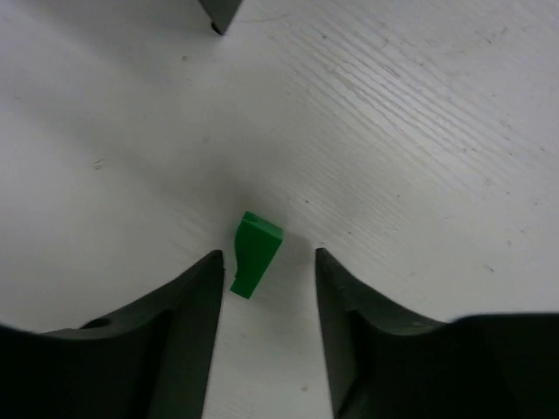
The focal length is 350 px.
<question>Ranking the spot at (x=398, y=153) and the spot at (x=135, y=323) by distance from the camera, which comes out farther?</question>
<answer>the spot at (x=398, y=153)</answer>
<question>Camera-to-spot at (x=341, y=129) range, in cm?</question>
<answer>~14.7cm</answer>
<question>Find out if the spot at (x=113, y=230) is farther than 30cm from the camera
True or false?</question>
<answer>false</answer>
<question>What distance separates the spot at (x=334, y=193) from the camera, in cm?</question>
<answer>~15.4cm</answer>
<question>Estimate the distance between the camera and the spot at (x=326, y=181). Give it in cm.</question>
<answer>~15.3cm</answer>
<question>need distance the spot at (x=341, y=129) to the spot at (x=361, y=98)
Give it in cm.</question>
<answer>~1.5cm</answer>
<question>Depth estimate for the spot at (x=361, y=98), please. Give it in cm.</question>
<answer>~14.4cm</answer>
